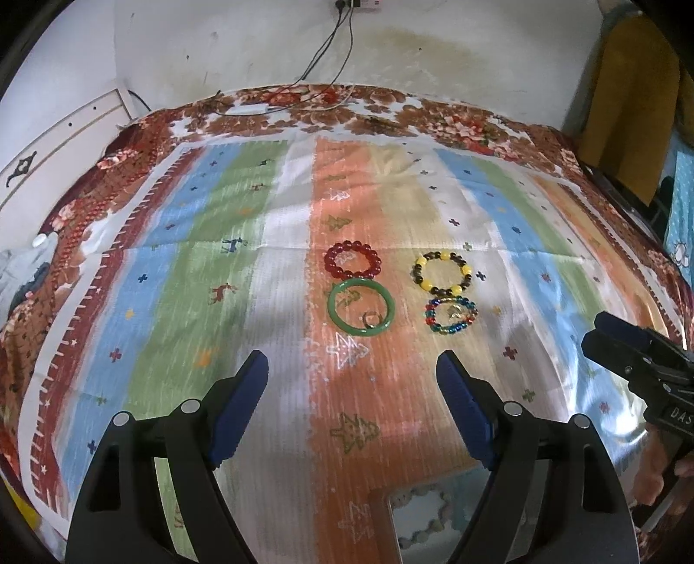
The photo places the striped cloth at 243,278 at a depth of 0.297 meters.
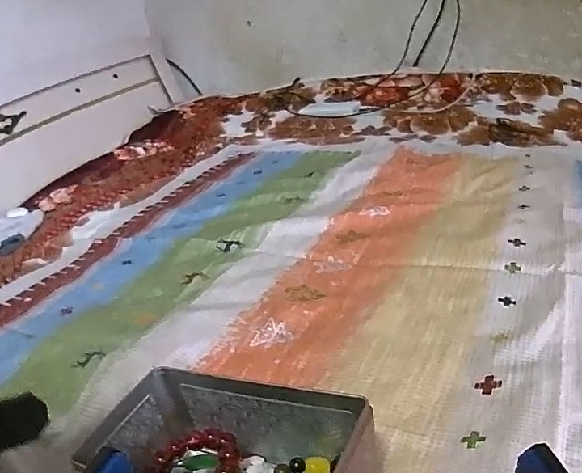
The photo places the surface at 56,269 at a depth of 0.665 meters.
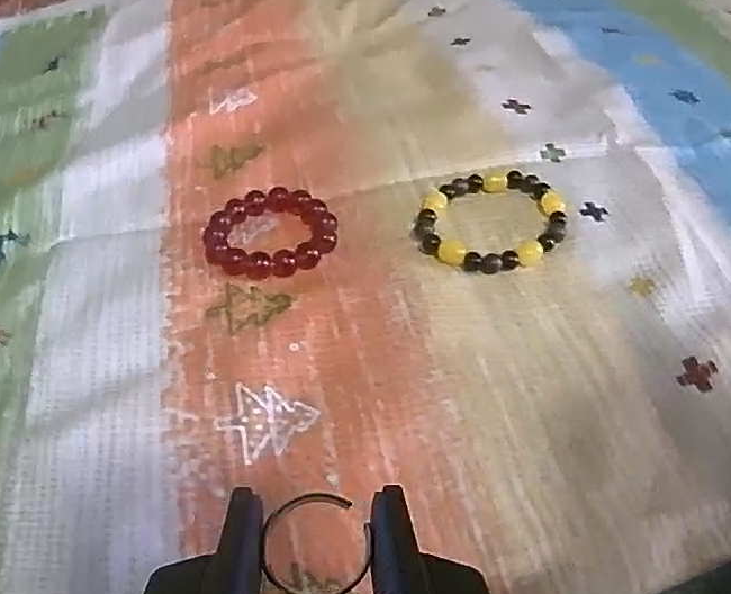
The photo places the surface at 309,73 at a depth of 0.495 meters.
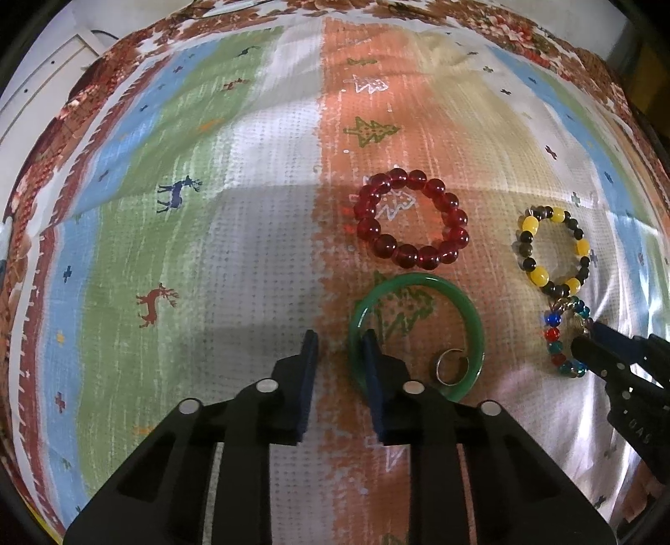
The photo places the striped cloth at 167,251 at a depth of 0.135 meters.
